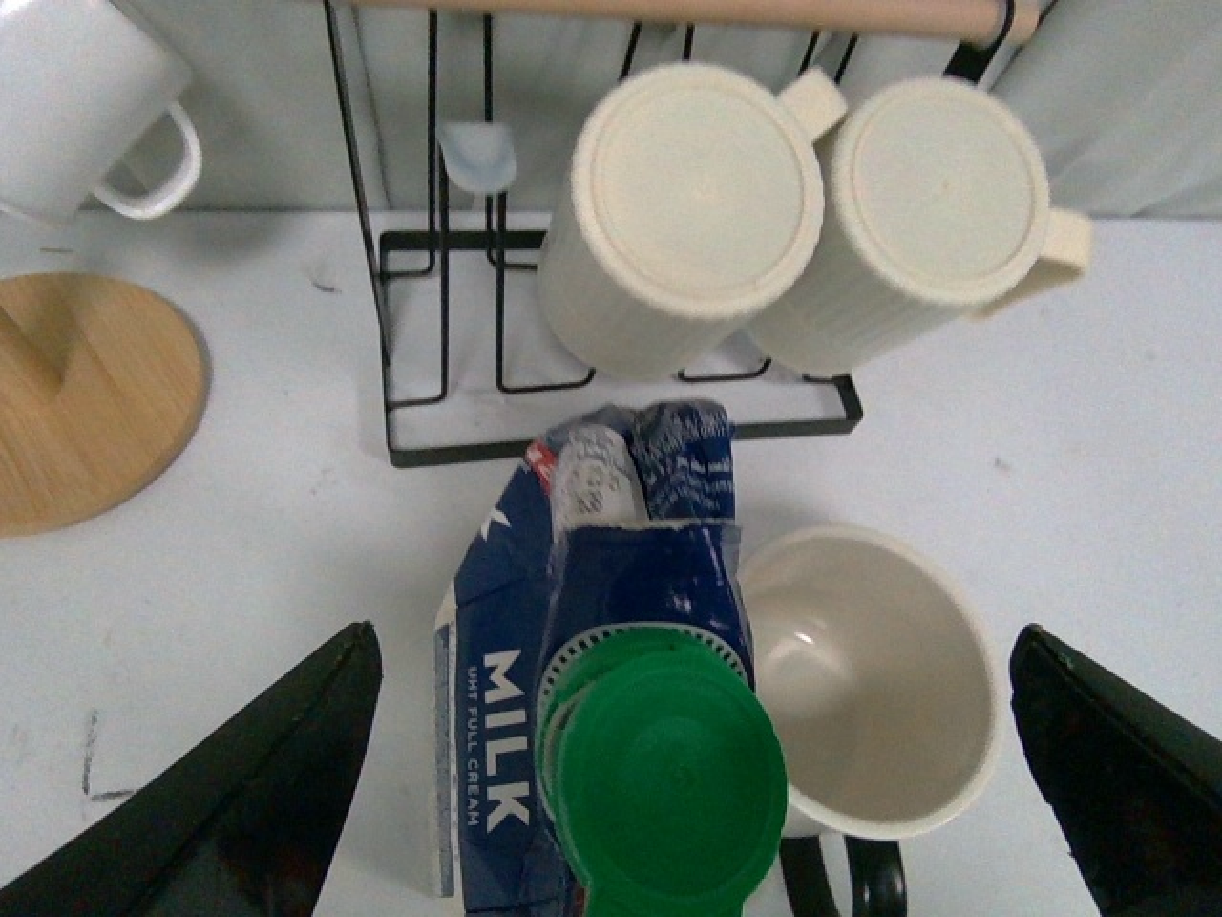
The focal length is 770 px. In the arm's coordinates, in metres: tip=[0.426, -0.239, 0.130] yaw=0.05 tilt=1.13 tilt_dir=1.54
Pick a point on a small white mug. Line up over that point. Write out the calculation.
Small white mug: at (86, 106)
Where the gripper would land: (677, 630)
Offset right in the image ~ -0.158 m
Offset up in the image ~ 0.173 m
Image right, in the arm's axes = (cos(yaw), sin(yaw)) = (cos(0.05), sin(0.05)) = (0.999, 0.050)
Image up, in the arm's axes = (-sin(yaw), cos(yaw)) = (-0.050, 0.999)
Move = offset right * image right + offset up * image up = -0.158 * (0.999, 0.050) + 0.173 * (-0.050, 0.999) = (-0.166, 0.165) m
Goal = tip + move = (0.426, -0.239) + (-0.166, 0.165) = (0.260, -0.074) m
Length of the move = sqrt((-0.166)**2 + 0.165**2) = 0.234 m
Lined up already (within 0.02 m)? 0.234 >= 0.02, so no
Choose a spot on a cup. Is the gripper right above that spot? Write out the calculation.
Cup: at (879, 669)
Where the gripper would land: (677, 630)
Offset right in the image ~ 0.127 m
Offset up in the image ~ 0.064 m (as if seen from straight overhead; perspective puts the point's pixel below the landing spot)
Image right, in the arm's axes = (cos(yaw), sin(yaw)) = (cos(0.05), sin(0.05)) = (0.999, 0.050)
Image up, in the arm's axes = (-sin(yaw), cos(yaw)) = (-0.050, 0.999)
Move = offset right * image right + offset up * image up = 0.127 * (0.999, 0.050) + 0.064 * (-0.050, 0.999) = (0.124, 0.070) m
Goal = tip + move = (0.426, -0.239) + (0.124, 0.070) = (0.550, -0.169) m
Length of the move = sqrt(0.124**2 + 0.070**2) = 0.142 m
Lined up (within 0.02 m)? 0.142 >= 0.02, so no
